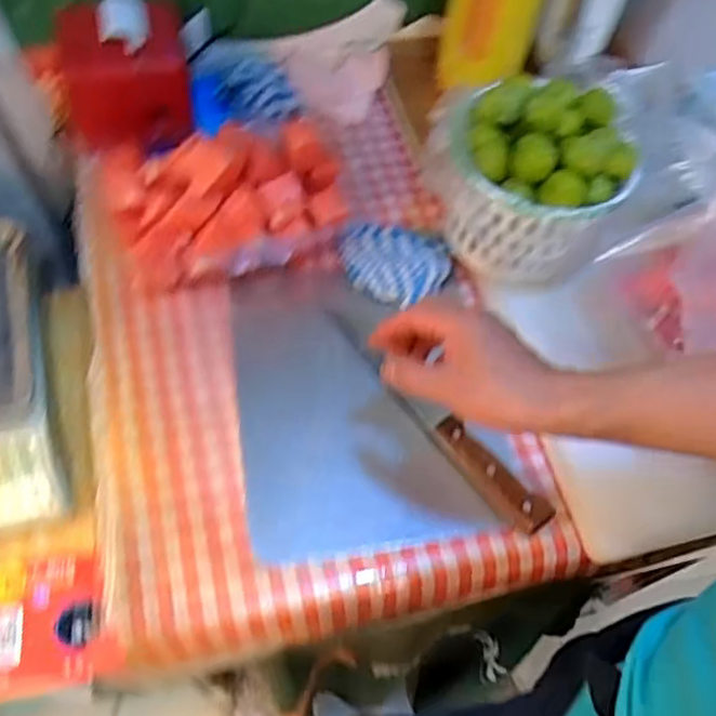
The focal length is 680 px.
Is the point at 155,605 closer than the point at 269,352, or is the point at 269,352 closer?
the point at 155,605

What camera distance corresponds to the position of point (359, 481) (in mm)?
603

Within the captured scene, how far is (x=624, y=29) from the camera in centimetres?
77.0

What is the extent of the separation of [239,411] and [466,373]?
275mm

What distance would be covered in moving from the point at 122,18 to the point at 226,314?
12.77 inches

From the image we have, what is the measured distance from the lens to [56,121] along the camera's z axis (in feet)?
2.719

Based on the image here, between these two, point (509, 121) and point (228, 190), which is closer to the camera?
point (509, 121)

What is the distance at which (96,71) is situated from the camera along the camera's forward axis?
70.3 cm

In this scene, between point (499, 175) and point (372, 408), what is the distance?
0.233 metres

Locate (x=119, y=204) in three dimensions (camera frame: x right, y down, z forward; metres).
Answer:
(-0.235, -0.151, 0.676)

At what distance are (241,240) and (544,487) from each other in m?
0.361

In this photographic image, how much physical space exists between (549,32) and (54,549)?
30.64 inches

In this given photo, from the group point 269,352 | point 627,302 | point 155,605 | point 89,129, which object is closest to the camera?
point 155,605

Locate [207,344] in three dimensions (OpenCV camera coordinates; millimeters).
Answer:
(-148, -13, 673)

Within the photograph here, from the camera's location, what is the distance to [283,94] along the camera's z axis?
83.5 cm

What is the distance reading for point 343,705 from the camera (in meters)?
1.221

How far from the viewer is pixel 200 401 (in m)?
0.642

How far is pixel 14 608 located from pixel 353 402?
1.347 ft

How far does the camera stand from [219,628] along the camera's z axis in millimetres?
543

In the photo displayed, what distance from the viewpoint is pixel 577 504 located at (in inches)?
24.05

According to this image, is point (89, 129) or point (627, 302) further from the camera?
point (89, 129)

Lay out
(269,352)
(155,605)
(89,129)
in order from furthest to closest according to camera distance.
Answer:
(89,129), (269,352), (155,605)

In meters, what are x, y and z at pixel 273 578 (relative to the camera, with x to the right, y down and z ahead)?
(-0.069, 0.178, 0.555)
